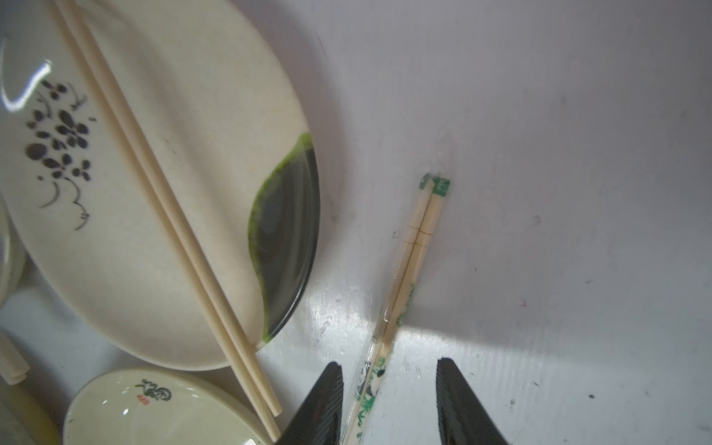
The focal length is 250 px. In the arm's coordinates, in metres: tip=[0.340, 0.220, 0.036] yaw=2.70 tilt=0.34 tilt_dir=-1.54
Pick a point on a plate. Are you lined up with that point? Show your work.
Plate: at (206, 85)
Where the gripper would land: (385, 340)
Gap right in the image: about -0.073 m
Gap up in the image: about 0.104 m
Image right, in the arm's axes = (cos(yaw), sin(yaw)) = (cos(2.70), sin(2.70)) = (-0.904, 0.427)
Image up, in the arm's axes = (-sin(yaw), cos(yaw)) = (-0.427, -0.904)
Move = gap right * image right + gap up * image up = -0.073 * (-0.904, 0.427) + 0.104 * (-0.427, -0.904) = (0.022, -0.125) m
Target = tip + move = (0.340, 0.220) + (0.022, -0.125) = (0.362, 0.095) m
Length of the move = sqrt(0.022^2 + (-0.125)^2) = 0.127 m
Lined up (within 0.02 m)? 0.127 >= 0.02, so no
